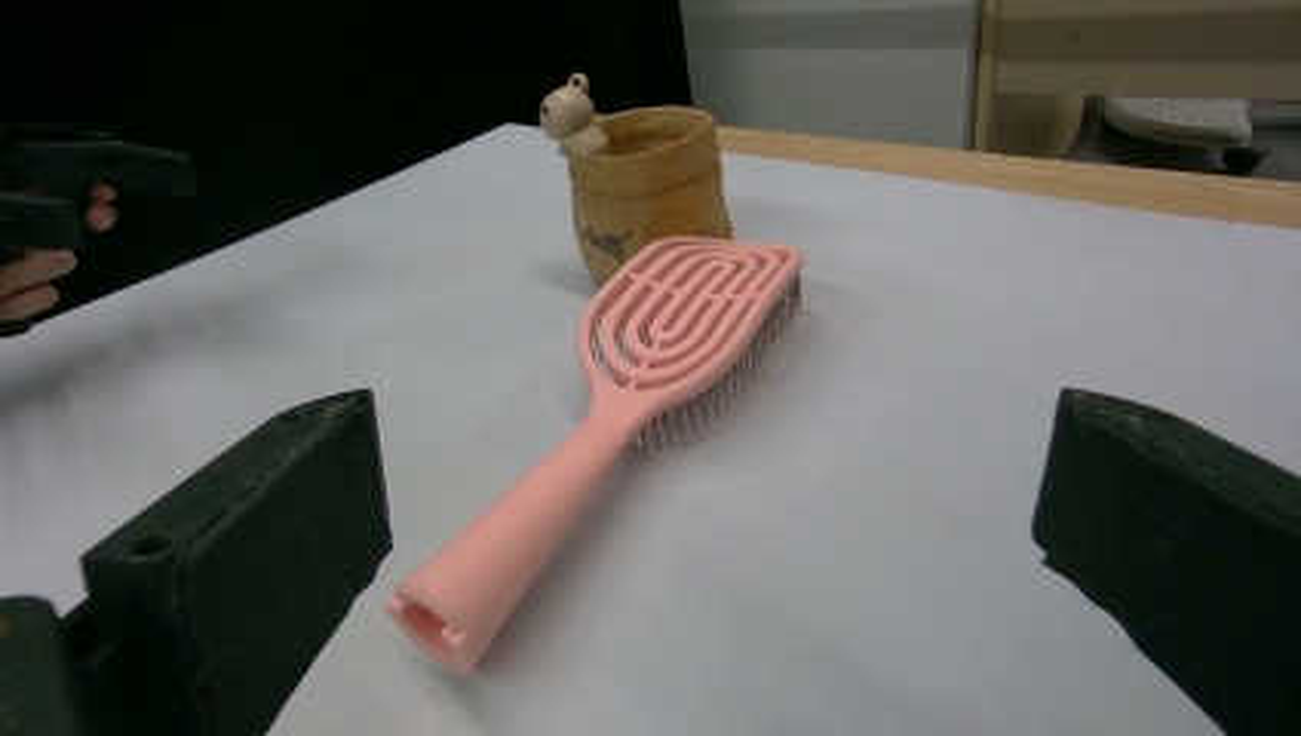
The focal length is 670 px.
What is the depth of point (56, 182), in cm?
36.3
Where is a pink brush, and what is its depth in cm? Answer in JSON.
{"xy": [691, 308], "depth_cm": 26.4}
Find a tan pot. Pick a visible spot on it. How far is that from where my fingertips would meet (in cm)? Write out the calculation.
Where the fingertips would meet: pixel (702, 406), depth ≈ 11.2 cm
Tan pot: pixel (648, 185), depth ≈ 30.4 cm
Forward = object depth - fingertip depth = 30.4 - 11.2 = 19.2 cm
Right of the fingertips ≈ -0.9 cm
Down from the fingertips ≈ -9.0 cm
Distance = √(forward² + right² + down²) = √(19.2² + (-0.9)² + (-9.0)²) = 21.2 cm
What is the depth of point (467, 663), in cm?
17.6
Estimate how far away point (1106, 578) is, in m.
0.081
